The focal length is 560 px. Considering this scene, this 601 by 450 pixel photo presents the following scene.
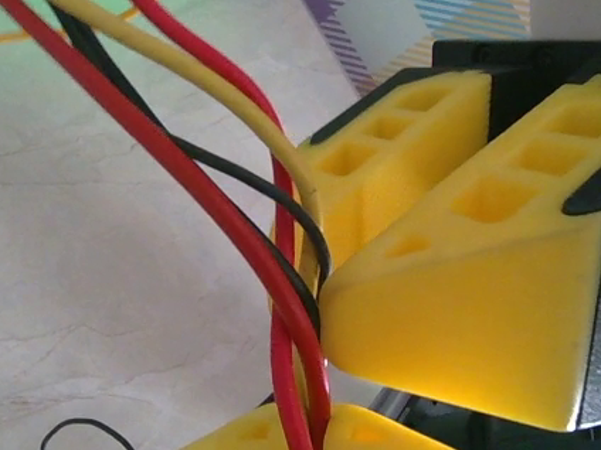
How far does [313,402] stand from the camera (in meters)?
0.077

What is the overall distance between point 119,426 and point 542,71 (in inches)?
10.03

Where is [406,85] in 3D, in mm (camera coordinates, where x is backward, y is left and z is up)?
(-122, -23, 31)

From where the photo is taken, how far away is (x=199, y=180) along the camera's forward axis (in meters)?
0.068

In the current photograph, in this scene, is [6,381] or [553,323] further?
[6,381]

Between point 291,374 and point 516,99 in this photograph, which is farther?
point 516,99

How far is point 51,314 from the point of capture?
0.279 metres

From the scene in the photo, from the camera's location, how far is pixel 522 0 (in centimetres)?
56.5

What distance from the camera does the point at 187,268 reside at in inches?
13.82

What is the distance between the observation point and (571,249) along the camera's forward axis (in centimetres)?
6.9

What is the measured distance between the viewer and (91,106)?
34.6cm

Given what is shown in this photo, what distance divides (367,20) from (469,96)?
1.916 ft

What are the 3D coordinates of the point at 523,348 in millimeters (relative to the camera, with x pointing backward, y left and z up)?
(-75, -30, -17)

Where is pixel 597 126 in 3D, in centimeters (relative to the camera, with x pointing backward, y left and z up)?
(-8.8, -4.8, 1.6)

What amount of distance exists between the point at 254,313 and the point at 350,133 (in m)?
0.277

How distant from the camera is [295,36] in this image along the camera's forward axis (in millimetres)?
556

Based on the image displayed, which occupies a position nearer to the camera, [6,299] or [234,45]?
[6,299]

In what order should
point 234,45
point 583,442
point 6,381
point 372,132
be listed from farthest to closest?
point 234,45
point 583,442
point 6,381
point 372,132

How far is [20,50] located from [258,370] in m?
0.241

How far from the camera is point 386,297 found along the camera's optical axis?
0.245ft

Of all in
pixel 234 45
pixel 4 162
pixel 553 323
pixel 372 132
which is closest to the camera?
pixel 553 323

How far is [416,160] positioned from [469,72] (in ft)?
0.102

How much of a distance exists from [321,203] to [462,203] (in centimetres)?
2.3
